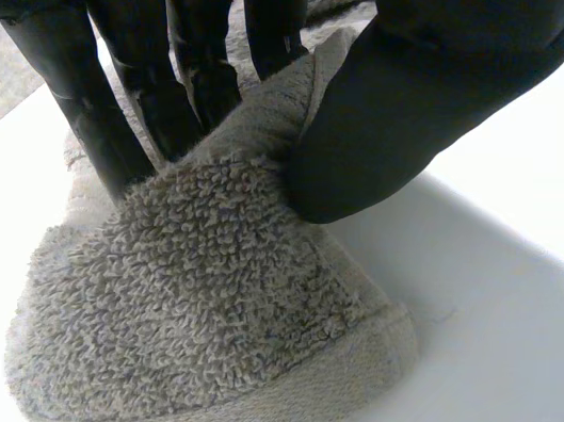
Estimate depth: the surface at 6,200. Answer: 0.495 meters
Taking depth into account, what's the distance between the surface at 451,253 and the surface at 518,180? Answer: 0.078 meters
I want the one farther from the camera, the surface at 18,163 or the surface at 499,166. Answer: The surface at 18,163
